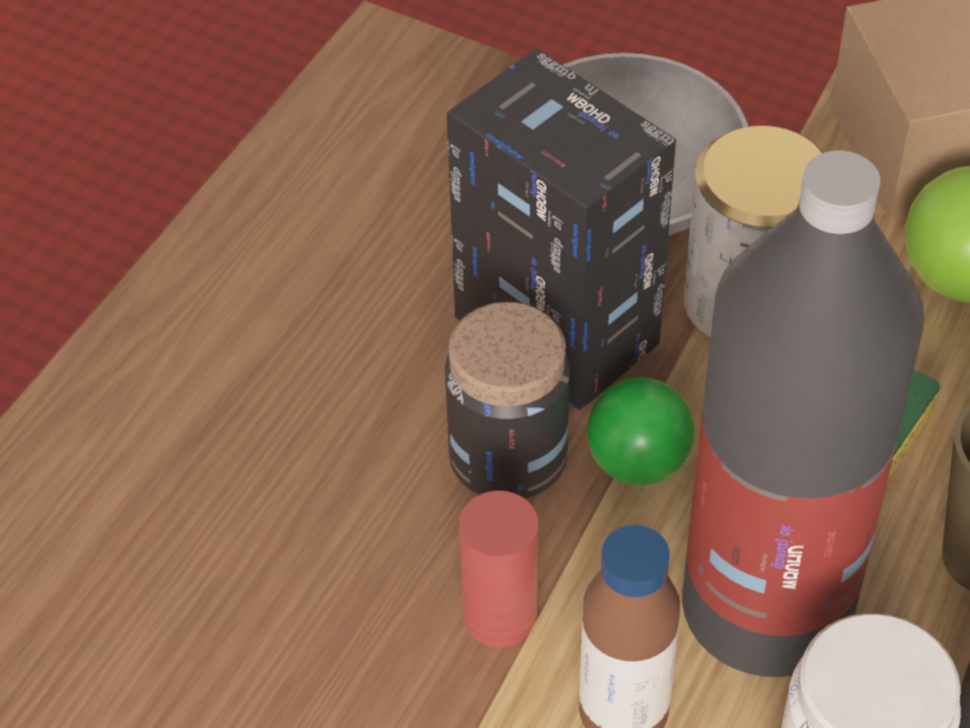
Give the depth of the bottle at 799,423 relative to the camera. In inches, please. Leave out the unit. 33.7
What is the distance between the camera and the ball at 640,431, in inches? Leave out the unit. 41.4
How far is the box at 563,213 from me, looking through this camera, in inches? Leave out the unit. 40.1
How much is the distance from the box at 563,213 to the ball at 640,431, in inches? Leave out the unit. 4.8
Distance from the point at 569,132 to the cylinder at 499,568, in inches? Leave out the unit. 8.8
